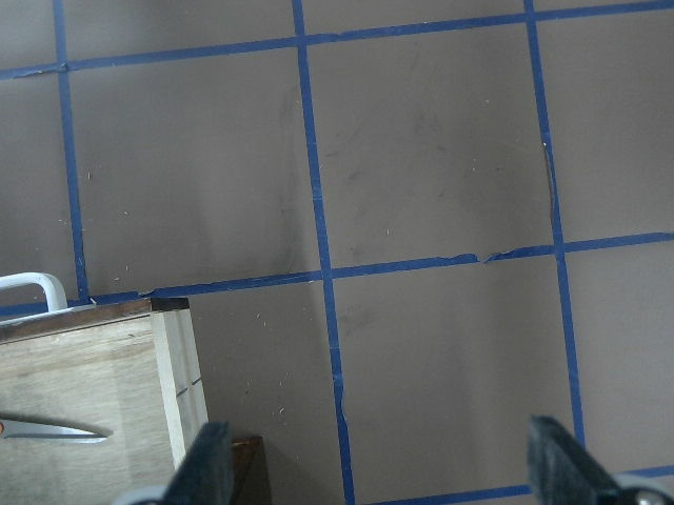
Question: Quick check: how far is the surface at x=613, y=17 from the surface at x=321, y=385?
(A) 251mm
(B) 479mm
Answer: (B)

Question: distance the surface at x=198, y=37 and the surface at x=178, y=224
(A) 189mm
(B) 418mm
(C) 128mm
(D) 282mm
Answer: (A)

Question: How far from the camera would you say the surface at x=178, y=224 is?
(A) 63mm
(B) 125mm
(C) 489mm
(D) 247mm
Answer: (C)

